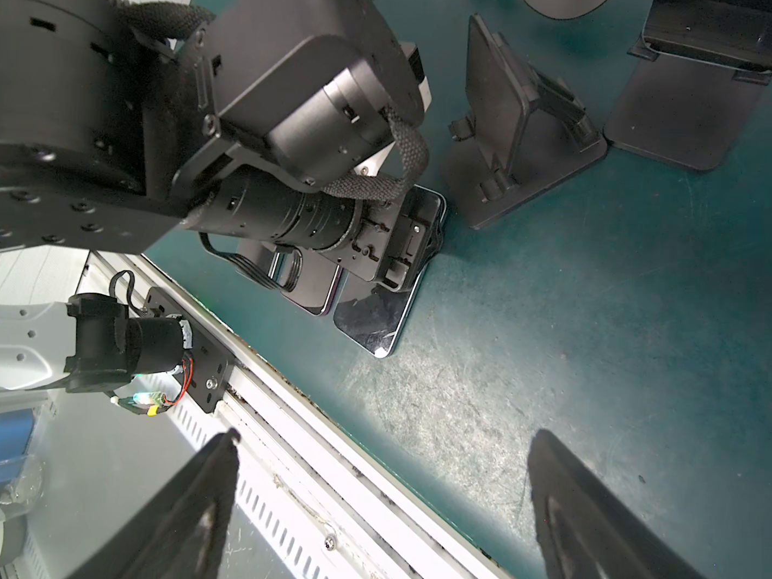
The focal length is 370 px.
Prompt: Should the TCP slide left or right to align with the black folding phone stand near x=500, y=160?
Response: right

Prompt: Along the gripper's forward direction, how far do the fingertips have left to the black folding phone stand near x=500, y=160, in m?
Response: 0.172

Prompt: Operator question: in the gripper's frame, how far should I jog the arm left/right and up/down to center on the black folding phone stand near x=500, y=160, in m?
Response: right: 0.079 / up: 0.025

